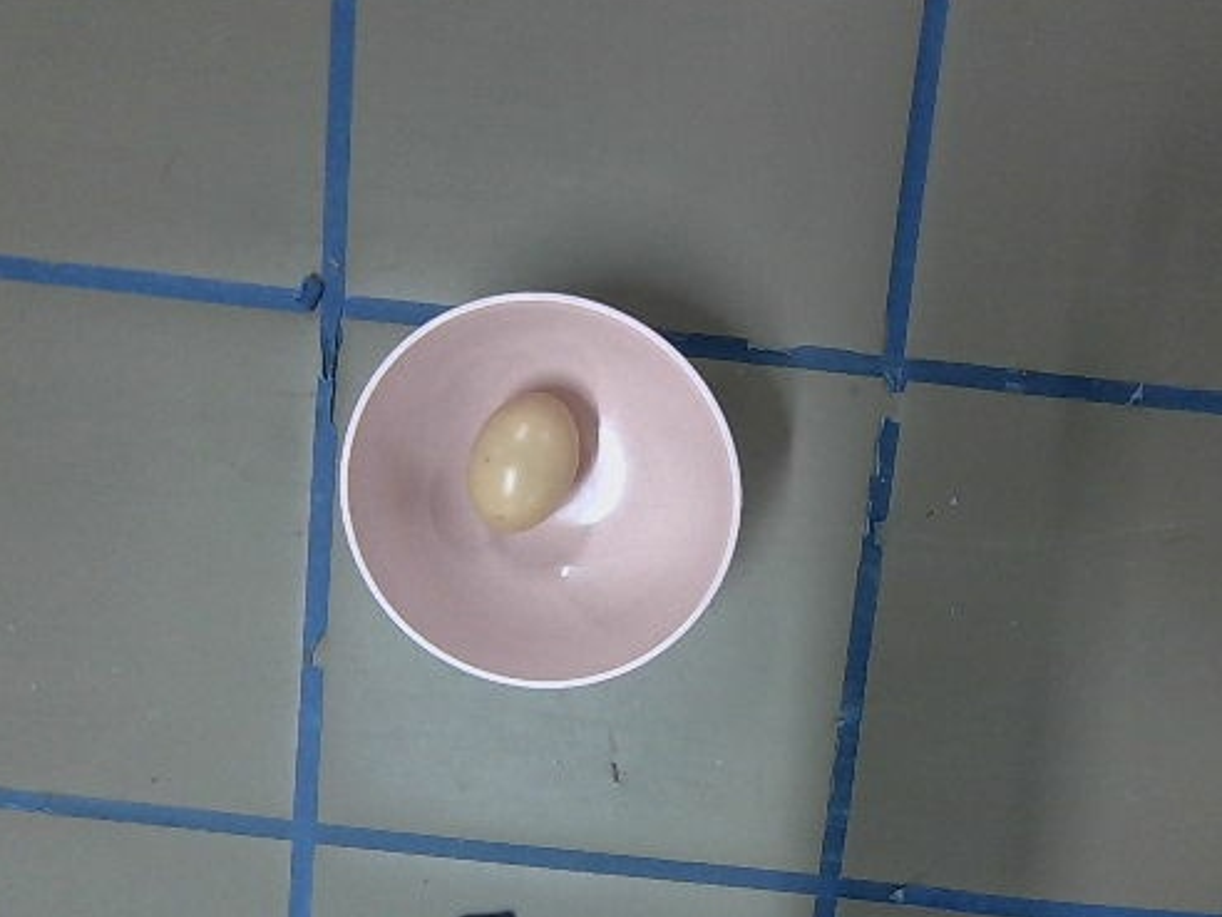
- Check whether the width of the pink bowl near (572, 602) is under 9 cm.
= No
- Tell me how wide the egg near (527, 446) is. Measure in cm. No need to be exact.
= 5
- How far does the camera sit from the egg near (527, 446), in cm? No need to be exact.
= 47
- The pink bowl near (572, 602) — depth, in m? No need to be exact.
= 0.49
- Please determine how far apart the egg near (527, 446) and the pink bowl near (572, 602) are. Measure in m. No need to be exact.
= 0.07
